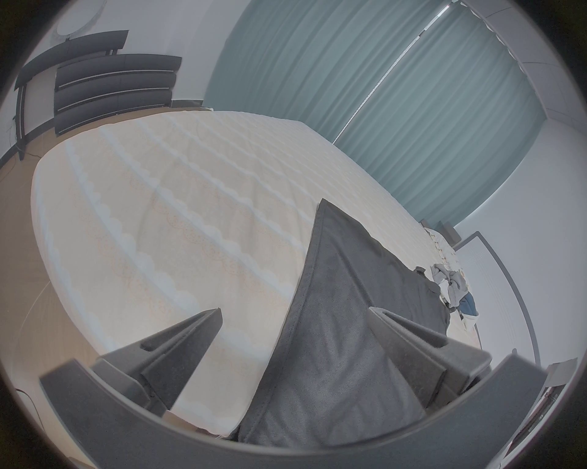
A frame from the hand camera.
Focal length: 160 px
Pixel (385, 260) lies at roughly 35.0 cm from the camera.
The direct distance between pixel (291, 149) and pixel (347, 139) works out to 112.7 cm.
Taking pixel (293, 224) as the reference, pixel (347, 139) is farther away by 104.0 cm.
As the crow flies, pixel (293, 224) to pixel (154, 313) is 22.1 cm.
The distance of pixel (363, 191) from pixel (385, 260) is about 42.3 cm.
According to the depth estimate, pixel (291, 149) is 50.8 cm from the camera.
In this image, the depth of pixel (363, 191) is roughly 67.1 cm.
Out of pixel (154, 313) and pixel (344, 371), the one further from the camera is pixel (344, 371).
